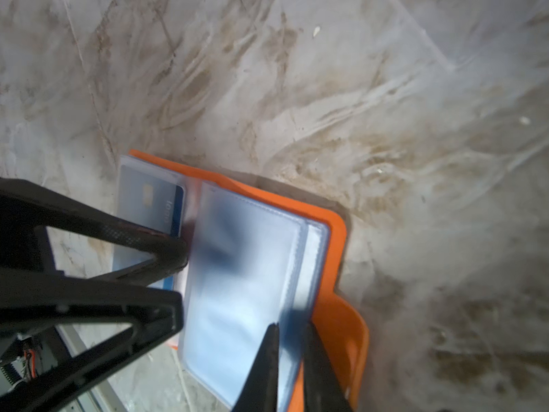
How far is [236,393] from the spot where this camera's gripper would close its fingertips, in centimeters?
4.5

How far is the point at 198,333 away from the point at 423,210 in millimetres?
119

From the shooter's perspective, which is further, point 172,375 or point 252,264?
point 172,375

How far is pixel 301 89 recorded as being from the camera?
9.7 centimetres

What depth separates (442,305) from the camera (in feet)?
0.24

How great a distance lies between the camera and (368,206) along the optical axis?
8.4 cm

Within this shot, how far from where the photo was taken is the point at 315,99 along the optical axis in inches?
3.68

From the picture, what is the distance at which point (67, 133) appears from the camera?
229mm

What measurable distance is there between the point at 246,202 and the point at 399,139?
0.07m

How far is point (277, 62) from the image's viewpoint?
0.337 ft

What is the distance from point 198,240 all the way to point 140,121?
9.7 cm

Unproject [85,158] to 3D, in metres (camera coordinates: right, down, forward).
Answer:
(-0.162, -0.038, 0.212)

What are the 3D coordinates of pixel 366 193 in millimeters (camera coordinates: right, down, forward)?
(35, -4, 84)

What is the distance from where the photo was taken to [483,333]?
0.220 ft

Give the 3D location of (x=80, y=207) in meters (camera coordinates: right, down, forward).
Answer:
(-0.087, 0.001, 0.112)

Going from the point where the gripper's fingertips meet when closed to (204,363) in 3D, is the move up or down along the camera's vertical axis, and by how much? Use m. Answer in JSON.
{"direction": "down", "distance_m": 0.026}

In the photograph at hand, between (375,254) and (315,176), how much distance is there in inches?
1.45

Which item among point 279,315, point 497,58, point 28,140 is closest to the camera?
point 497,58

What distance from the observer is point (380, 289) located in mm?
83

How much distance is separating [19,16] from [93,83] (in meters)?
0.20

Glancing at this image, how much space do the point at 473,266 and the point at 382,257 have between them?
0.088ft

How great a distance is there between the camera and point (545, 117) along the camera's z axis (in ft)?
0.19

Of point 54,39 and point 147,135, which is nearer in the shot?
point 147,135

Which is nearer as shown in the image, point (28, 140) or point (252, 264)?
point (252, 264)

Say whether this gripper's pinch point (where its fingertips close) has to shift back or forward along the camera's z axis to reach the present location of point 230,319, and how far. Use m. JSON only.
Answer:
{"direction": "forward", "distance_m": 0.017}

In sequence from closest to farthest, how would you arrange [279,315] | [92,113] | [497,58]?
[497,58] < [279,315] < [92,113]

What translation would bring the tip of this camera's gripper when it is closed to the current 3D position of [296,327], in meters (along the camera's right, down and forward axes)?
(0.003, -0.003, 0.000)
